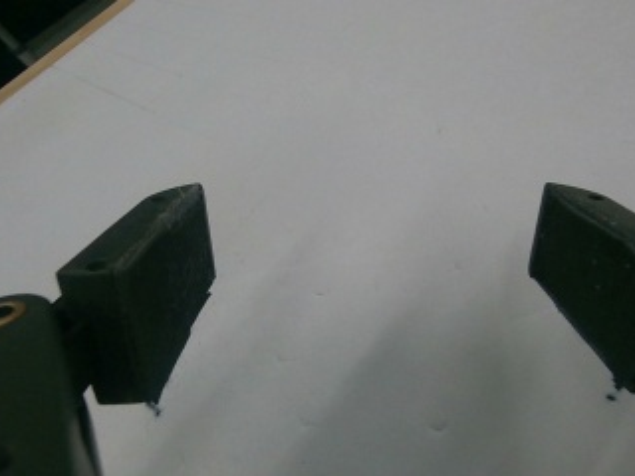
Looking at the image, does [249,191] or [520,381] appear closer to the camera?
[520,381]

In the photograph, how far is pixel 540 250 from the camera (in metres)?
0.095

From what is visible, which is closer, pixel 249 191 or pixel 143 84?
pixel 249 191

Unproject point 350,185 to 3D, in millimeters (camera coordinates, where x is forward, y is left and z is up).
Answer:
(167, -13, 20)

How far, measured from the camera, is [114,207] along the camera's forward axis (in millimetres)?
214

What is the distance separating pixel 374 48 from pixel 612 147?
0.405ft

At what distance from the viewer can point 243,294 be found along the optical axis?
15.6cm

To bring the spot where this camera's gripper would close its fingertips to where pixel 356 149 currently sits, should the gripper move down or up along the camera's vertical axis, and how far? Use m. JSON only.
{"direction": "up", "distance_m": 0.032}

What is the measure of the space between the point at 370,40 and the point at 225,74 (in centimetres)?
8.6

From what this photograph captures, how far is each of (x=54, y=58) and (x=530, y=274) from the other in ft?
1.496

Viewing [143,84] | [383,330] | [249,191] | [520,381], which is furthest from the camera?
[143,84]

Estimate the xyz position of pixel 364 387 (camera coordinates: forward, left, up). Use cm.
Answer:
(12.1, -1.3, -4.3)

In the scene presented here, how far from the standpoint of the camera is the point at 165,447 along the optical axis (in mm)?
134

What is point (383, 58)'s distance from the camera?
0.206 meters

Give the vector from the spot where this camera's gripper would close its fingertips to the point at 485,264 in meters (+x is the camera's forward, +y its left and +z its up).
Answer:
(0.021, -0.038, -0.013)

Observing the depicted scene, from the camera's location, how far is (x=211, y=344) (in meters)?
0.149

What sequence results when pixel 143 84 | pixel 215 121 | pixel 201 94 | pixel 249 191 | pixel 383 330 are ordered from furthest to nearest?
pixel 143 84, pixel 201 94, pixel 215 121, pixel 249 191, pixel 383 330

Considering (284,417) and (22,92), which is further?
(22,92)

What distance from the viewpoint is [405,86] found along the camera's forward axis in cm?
18.9

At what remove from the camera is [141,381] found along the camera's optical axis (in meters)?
0.075

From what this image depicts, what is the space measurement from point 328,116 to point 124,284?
14.5 centimetres

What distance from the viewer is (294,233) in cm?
16.3

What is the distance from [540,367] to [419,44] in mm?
158

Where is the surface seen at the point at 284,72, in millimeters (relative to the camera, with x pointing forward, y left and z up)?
(229, 17, 88)

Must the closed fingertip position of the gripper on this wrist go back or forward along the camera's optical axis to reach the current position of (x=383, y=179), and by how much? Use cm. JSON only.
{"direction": "forward", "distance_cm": 5.6}

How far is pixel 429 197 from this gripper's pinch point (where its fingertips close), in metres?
0.052

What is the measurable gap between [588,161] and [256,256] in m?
0.120
